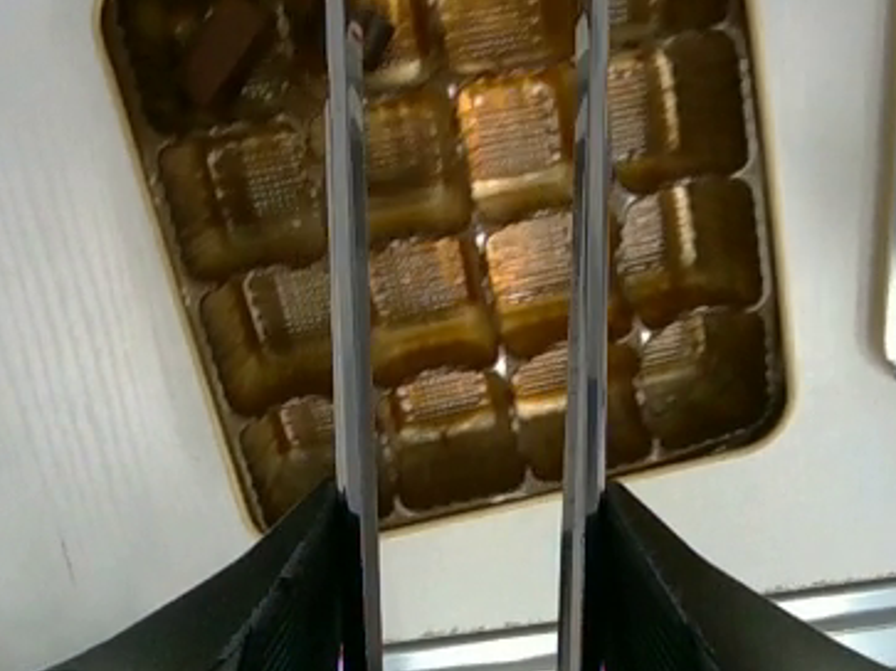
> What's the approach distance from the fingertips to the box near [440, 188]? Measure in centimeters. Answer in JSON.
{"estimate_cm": 17.3}
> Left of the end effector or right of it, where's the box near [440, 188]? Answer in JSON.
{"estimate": "left"}
